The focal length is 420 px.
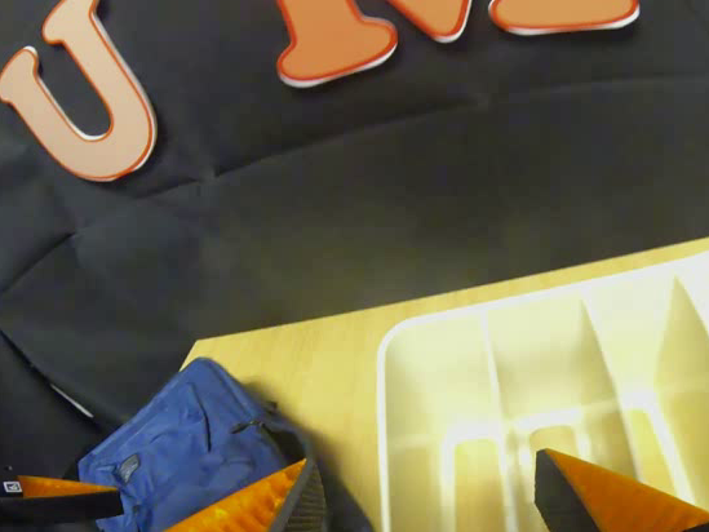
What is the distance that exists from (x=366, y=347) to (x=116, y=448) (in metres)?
0.390

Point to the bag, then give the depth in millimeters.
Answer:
[199,447], 394 millimeters

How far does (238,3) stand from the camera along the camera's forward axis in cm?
31.1

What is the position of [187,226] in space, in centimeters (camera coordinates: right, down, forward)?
(-23.1, -6.3, 53.6)

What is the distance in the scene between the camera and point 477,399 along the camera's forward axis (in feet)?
1.189

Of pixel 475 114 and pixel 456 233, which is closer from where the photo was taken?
pixel 475 114

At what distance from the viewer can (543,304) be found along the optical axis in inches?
11.11

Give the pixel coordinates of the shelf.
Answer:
[612,421]

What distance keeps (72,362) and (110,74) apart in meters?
0.537

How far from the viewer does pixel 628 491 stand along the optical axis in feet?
0.283

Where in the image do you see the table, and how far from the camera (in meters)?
(302,357), 0.601 meters

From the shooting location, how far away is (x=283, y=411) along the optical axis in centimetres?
53.0

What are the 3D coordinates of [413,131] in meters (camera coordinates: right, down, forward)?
(0.058, -0.159, 0.403)

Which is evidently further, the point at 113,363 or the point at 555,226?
the point at 113,363

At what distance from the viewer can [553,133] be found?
377 mm

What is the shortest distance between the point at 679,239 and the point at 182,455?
2.392ft

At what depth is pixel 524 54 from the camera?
0.317 meters

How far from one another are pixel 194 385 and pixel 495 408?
347 millimetres

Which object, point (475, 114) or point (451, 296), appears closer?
point (475, 114)

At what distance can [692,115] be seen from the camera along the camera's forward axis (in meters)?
0.312
